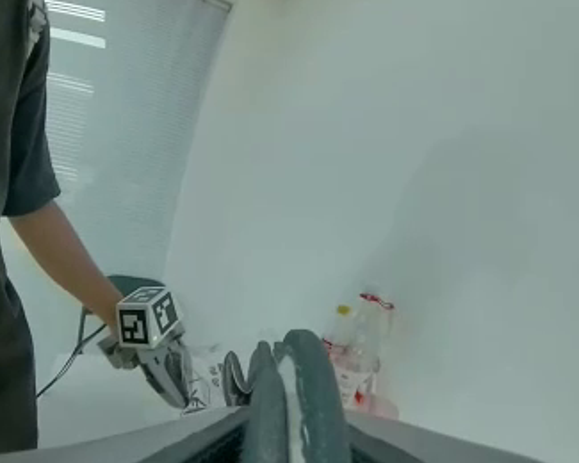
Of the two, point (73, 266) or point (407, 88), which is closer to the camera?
point (73, 266)

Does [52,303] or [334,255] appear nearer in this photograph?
[334,255]

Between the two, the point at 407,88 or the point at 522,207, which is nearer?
the point at 522,207

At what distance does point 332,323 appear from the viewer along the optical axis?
0.58m

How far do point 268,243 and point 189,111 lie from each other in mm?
1021

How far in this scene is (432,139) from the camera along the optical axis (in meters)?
0.49

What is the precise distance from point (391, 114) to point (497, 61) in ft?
0.81

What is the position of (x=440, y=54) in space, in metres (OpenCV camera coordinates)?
(0.320, -0.388, 0.497)

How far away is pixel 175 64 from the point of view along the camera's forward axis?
1.33 meters

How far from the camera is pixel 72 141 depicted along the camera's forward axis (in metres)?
1.08

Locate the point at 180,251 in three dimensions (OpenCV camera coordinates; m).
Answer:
(-0.541, 0.093, 1.281)

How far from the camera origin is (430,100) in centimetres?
50.5

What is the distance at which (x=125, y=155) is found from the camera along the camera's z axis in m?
1.23

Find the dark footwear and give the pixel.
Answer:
(291, 446)

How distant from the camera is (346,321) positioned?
54.3 cm

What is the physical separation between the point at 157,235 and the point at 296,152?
3.042 feet

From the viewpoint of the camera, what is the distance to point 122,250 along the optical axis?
48.61 inches

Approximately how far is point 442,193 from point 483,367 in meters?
0.30
